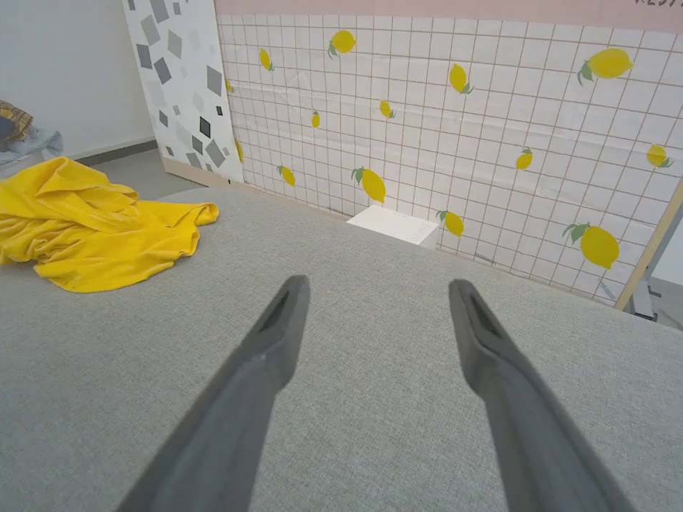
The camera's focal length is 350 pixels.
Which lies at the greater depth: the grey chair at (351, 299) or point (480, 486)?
I can't find the grey chair in this picture.

